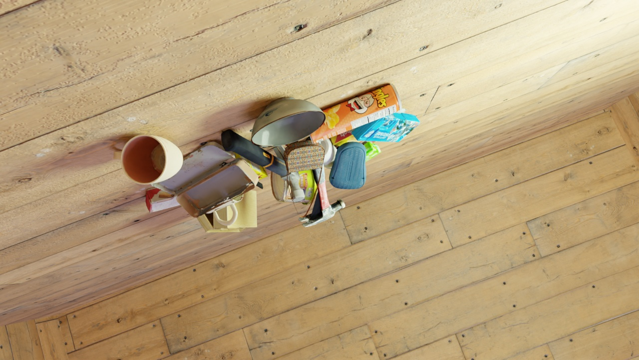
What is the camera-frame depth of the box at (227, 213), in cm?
140.3
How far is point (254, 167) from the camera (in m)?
1.096
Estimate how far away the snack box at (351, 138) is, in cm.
125.4
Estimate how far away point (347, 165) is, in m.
1.227
